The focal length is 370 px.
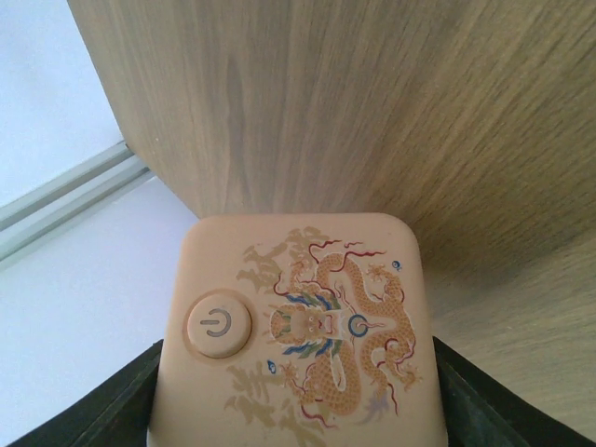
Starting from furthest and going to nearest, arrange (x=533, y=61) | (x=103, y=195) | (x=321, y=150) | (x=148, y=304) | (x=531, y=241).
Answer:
(x=103, y=195) > (x=148, y=304) > (x=321, y=150) > (x=531, y=241) > (x=533, y=61)

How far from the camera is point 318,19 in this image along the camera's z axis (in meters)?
0.082

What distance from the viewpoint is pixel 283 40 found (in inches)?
3.71

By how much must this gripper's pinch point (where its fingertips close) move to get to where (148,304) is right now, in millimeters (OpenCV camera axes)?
(-115, 25, 184)

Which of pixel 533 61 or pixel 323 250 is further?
pixel 323 250

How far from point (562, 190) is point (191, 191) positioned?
0.208 metres

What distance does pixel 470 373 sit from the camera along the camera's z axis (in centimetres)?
7.3

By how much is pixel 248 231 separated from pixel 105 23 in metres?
0.150

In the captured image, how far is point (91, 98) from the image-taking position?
0.270 m

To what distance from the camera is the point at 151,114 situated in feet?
0.665

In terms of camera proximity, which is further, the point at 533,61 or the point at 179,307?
the point at 179,307

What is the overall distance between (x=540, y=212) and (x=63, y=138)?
310 mm

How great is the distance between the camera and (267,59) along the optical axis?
103mm

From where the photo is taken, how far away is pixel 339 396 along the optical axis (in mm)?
71

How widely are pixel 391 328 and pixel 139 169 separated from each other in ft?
1.014

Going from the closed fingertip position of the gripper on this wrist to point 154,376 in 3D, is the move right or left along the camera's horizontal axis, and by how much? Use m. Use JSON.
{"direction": "left", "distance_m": 0.030}

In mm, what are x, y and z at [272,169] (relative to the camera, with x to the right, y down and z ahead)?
(-9, -22, 141)

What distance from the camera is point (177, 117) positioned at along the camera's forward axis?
178 millimetres

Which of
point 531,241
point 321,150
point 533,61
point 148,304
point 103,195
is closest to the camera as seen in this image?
point 533,61

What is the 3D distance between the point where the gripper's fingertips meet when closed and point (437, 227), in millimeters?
50

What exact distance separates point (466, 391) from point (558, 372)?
0.165ft

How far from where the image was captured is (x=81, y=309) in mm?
272

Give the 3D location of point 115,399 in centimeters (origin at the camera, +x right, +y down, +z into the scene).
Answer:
(-3.3, 3.1, 6.6)

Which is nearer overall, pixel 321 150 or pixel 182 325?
pixel 182 325

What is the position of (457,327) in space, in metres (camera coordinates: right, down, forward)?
(0.052, 0.032, 0.117)

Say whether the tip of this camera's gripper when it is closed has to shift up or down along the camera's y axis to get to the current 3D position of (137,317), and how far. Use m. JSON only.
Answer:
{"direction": "down", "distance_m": 0.034}

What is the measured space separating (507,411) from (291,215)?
0.057m
